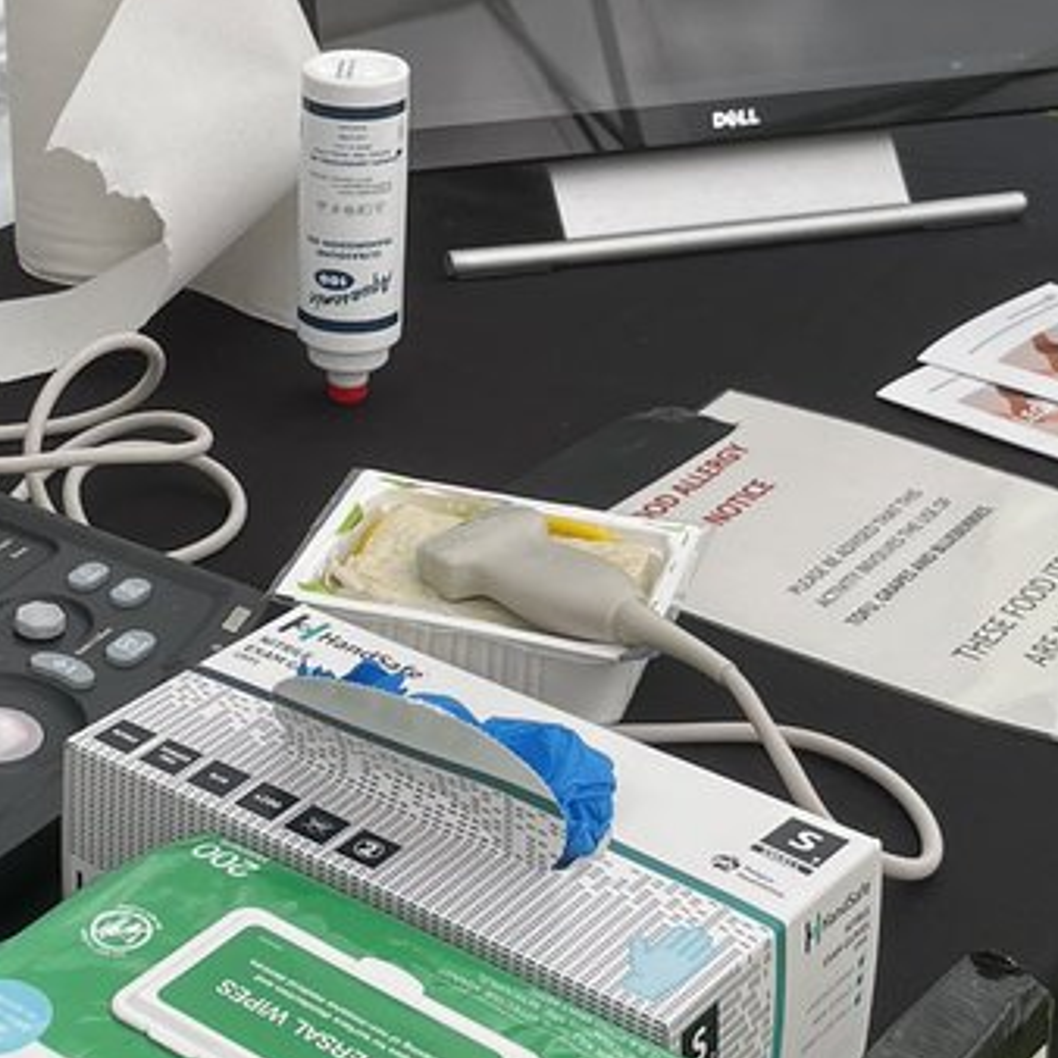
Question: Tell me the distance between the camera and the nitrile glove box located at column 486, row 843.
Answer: 99 centimeters

